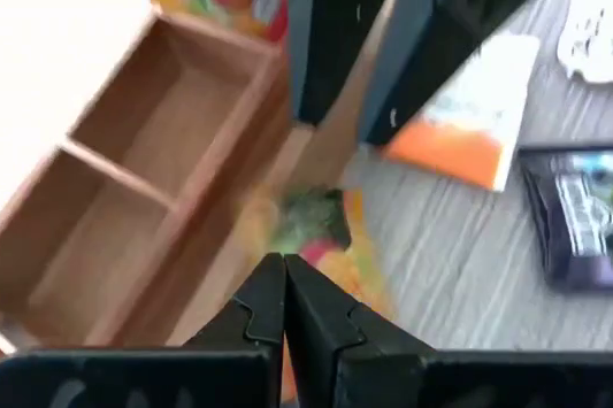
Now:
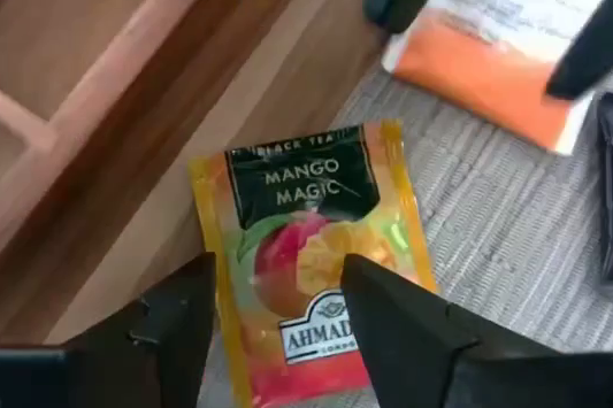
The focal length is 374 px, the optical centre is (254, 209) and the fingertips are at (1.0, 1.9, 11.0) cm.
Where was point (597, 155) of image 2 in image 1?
[527, 192]
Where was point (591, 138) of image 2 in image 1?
[520, 181]
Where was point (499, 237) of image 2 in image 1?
[464, 257]
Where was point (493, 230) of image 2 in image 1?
[459, 252]
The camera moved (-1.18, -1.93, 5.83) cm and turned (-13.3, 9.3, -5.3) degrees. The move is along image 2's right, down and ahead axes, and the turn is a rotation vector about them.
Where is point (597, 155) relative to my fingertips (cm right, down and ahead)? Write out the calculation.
Match in image 1: (527, 192)
Lens distortion: small
Without the rotation = (527, 192) rotated by (13.3, -9.3, 5.3) degrees = (453, 130)
Shift in x = 453 − 597 = -144 px
Pixels from centre = 453 − 254 = 199 px
Depth = (focal length × move right − pixels from centre × move ahead) ÷ shift = (374 × (-1.18) − 199 × 5.83) ÷ (-144) = (-441.32 − 1160.17) ÷ (-144) = -1601.49 ÷ (-144) = 11.1 cm
Right of the camera = (x − centre x) × depth ÷ focal length = (597 − 254) × 11.1 ÷ 374 = 10.2 cm
Down from the camera = (y − centre y) × depth ÷ focal length = (155 − 209) × 11.1 ÷ 374 = -1.6 cm
Offset = (right, down, depth) − fingertips = (10.2, -1.6, 11.1) − (1.0, 1.9, 11.0) = (9.2, -3.5, 0.1) cm
Is that point where the fingertips would close? no
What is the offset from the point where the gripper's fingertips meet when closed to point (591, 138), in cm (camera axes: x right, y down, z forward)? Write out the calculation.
Match in image 1: (520, 181)
Lens distortion: small
Without the rotation = (520, 181) rotated by (13.3, -9.3, 5.3) degrees = (450, 119)
Shift in x = 450 − 591 = -141 px
Pixels from centre = 450 − 254 = 196 px
Depth = (focal length × move right − pixels from centre × move ahead) ÷ shift = (374 × (-1.18) − 196 × 5.83) ÷ (-141) = (-441.32 − 1142.68) ÷ (-141) = -1584 ÷ (-141) = 11.2 cm
Right of the camera = (x − centre x) × depth ÷ focal length = (591 − 254) × 11.2 ÷ 374 = 10.1 cm
Down from the camera = (y − centre y) × depth ÷ focal length = (138 − 209) × 11.2 ÷ 374 = -2.1 cm
Offset = (right, down, depth) − fingertips = (10.1, -2.1, 11.2) − (1.0, 1.9, 11.0) = (9.1, -4.0, 0.2) cm
Is that point where the fingertips would close? no
